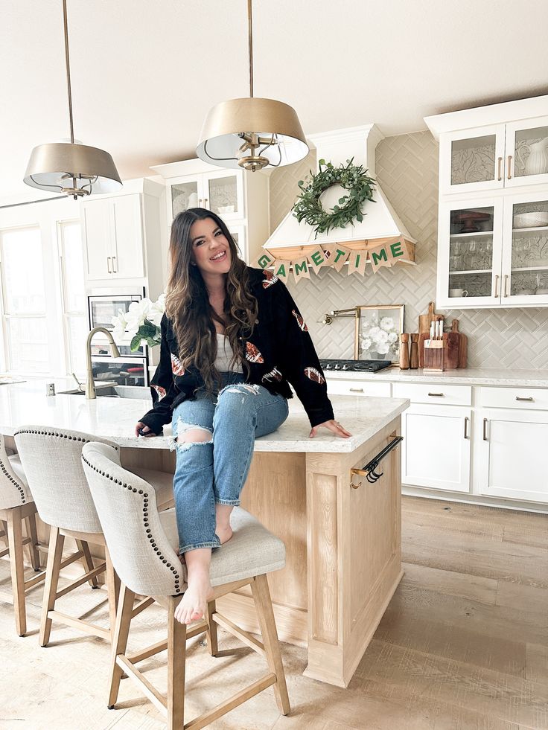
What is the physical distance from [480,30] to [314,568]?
2597 millimetres

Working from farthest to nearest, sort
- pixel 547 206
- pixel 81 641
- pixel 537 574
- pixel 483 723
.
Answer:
pixel 547 206 → pixel 537 574 → pixel 81 641 → pixel 483 723

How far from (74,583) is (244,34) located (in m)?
2.63

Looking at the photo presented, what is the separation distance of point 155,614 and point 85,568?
1.36 feet

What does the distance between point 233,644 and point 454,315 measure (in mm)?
2848

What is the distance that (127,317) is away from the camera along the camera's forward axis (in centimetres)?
232

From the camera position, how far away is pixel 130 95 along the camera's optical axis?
326 cm

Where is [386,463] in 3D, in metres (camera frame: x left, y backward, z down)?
(-0.48, -2.25, 0.42)

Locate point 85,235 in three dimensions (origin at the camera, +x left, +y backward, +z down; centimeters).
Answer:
(170, -476, -117)

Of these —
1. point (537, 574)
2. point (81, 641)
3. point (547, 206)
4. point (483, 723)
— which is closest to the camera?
point (483, 723)

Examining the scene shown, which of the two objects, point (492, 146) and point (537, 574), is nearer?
point (537, 574)

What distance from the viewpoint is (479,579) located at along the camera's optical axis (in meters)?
2.52

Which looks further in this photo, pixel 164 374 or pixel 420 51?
pixel 420 51

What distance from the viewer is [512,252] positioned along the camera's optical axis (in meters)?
3.44

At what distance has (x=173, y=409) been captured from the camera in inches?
72.3

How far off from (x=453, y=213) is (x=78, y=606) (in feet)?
10.5

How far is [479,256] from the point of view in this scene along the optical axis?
355cm

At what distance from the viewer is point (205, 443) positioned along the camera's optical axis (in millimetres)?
1563

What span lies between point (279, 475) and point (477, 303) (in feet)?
7.36

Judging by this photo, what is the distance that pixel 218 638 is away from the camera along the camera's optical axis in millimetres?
2076

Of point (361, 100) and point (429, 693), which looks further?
point (361, 100)

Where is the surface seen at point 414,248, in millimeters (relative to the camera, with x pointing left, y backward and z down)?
(-1065, -3994, -887)

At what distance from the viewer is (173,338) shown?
1.87 meters
